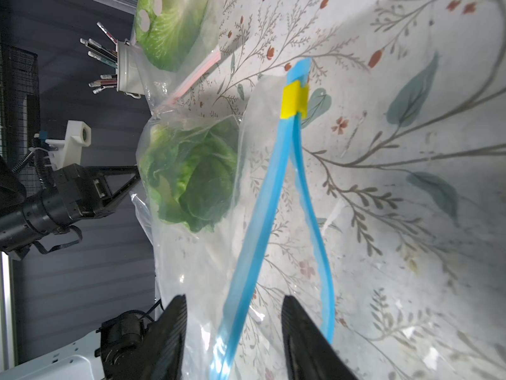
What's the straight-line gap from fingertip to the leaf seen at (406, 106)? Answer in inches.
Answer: 4.9 in
